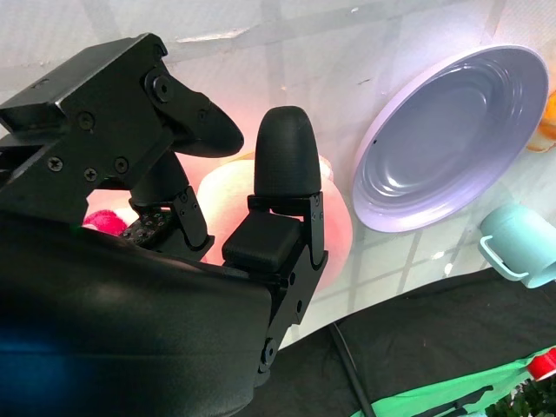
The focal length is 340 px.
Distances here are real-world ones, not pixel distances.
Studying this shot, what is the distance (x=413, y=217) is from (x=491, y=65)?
166 mm

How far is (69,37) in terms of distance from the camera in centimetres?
17.6

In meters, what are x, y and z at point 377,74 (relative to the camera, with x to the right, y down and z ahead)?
(0.074, -0.105, 0.261)

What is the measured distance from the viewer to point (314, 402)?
2.479 ft

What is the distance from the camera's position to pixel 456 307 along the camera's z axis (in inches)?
34.87

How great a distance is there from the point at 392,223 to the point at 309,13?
0.225 meters

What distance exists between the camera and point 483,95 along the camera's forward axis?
0.309m

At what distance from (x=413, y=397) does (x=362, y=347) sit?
16.2 centimetres

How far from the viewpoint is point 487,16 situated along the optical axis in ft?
0.857

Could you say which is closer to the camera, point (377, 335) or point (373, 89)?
point (373, 89)

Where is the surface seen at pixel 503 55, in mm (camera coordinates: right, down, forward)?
(174, -122, 264)

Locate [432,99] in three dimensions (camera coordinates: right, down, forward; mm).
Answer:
(130, -96, 291)

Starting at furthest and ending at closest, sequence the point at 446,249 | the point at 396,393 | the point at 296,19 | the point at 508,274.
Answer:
the point at 396,393 → the point at 446,249 → the point at 508,274 → the point at 296,19

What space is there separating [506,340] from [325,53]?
91.7 cm

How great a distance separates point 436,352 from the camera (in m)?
0.820

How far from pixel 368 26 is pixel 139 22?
0.147 m

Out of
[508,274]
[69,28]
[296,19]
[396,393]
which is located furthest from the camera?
[396,393]

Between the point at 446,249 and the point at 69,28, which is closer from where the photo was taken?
the point at 69,28

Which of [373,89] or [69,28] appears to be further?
[373,89]

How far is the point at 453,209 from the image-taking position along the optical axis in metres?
0.389

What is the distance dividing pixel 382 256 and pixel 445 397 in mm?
668

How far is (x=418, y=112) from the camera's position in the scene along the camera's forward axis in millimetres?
295

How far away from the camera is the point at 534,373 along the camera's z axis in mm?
888
